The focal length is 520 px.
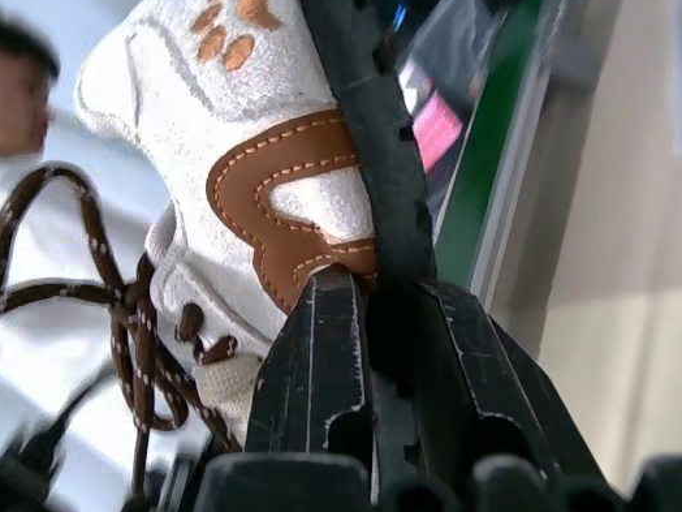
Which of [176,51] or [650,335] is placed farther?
[650,335]

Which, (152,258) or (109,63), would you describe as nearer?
(109,63)

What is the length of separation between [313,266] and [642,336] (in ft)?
0.95

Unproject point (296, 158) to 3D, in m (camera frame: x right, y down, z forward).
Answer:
(-0.008, -0.017, 0.091)

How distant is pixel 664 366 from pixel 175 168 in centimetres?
29.9

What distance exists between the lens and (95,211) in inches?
6.33

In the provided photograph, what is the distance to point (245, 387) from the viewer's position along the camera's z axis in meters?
0.13

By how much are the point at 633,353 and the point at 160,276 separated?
0.977 feet

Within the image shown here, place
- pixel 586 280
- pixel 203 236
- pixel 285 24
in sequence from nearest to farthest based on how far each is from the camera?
pixel 285 24 < pixel 203 236 < pixel 586 280

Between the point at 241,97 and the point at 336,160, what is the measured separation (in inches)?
0.78

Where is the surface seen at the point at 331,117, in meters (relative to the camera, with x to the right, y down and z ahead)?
(-0.002, -0.024, 0.090)

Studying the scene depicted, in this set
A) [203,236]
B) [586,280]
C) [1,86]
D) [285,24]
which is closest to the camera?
[285,24]

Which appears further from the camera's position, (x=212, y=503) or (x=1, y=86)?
(x=1, y=86)

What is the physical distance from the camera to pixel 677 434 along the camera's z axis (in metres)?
0.27

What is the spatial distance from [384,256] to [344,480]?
49 mm

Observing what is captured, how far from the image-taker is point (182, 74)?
0.09 meters

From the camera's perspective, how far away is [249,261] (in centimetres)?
10.8

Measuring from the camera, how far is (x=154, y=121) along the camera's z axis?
0.333 ft

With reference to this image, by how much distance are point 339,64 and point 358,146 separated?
14 millimetres

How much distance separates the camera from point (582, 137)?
465 millimetres

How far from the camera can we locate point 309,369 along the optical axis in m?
0.07

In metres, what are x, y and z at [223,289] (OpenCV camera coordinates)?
(-0.027, 0.008, 0.121)

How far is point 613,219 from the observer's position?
0.39 m
